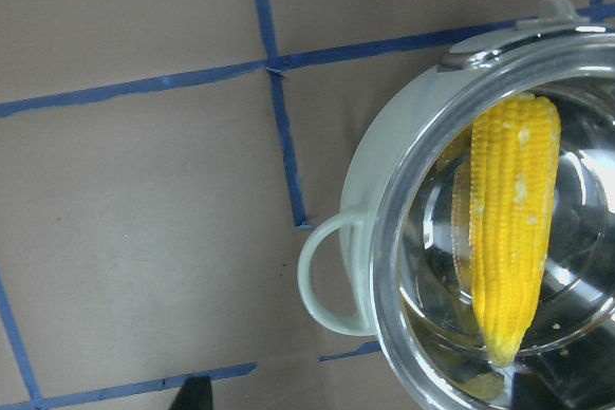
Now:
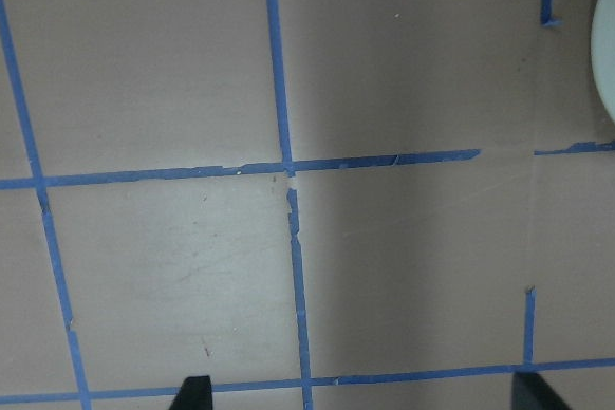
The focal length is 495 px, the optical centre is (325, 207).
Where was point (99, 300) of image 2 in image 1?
out of view
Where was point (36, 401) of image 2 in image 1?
out of view
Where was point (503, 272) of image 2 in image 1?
out of view
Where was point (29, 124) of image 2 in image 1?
out of view
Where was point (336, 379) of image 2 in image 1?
out of view
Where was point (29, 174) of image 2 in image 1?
out of view
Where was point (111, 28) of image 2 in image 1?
out of view
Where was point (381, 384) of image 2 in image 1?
out of view
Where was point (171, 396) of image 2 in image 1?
out of view
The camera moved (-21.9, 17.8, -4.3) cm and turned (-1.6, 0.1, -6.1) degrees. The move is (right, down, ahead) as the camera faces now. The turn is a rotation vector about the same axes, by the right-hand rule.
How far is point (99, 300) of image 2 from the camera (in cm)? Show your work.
Match in image 1: out of view, so can't triangulate
Estimated depth ≈ 50.4 cm
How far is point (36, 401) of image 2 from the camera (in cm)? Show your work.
Match in image 1: out of view, so can't triangulate
Estimated depth ≈ 53.5 cm
